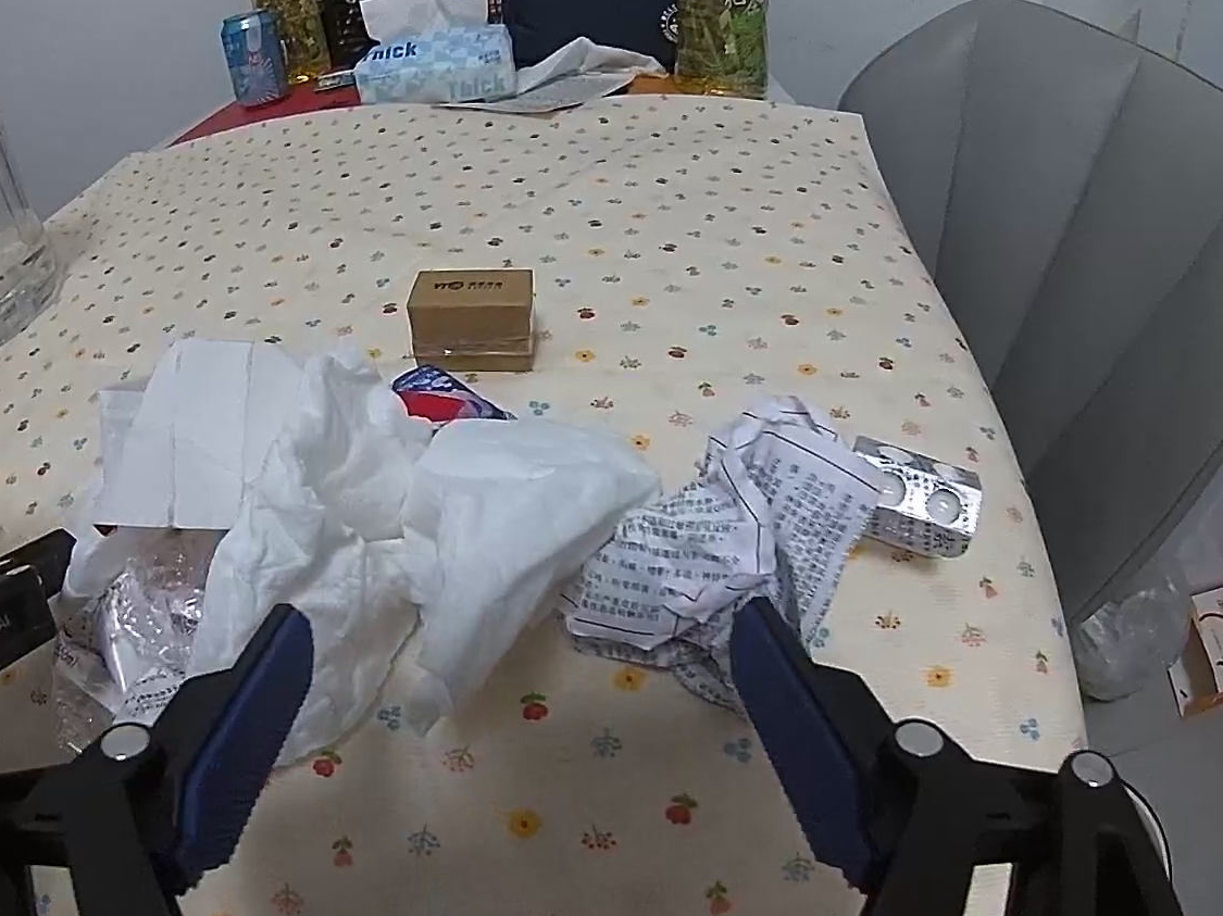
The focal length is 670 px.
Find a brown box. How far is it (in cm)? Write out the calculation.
Pixel: (466, 314)
Endpoints: (410, 320), (532, 320)
Size in pixels = 532 - 410 = 122 px
True size: about 4.6 cm
Depth = focal length * true size / size in pixels = 670 * 4.6 / 122 = 25.3 cm
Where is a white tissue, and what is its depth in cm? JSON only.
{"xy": [509, 505], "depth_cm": 12.6}
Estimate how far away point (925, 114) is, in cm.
48.2
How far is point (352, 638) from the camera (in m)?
0.145
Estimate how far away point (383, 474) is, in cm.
14.4
